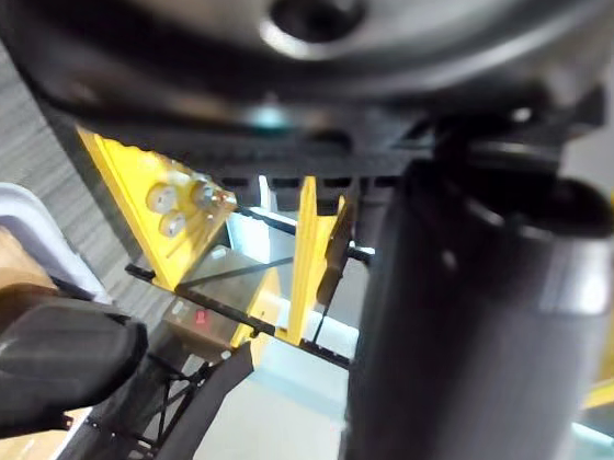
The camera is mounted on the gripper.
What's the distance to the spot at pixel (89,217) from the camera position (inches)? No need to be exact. about 44 inches
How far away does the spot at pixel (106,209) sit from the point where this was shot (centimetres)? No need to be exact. about 119 centimetres
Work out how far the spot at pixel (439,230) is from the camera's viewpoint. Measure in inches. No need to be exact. about 2 inches
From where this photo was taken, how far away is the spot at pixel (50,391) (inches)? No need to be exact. about 16 inches
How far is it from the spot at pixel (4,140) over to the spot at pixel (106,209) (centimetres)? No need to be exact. about 43 centimetres
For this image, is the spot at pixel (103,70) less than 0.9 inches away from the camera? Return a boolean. false
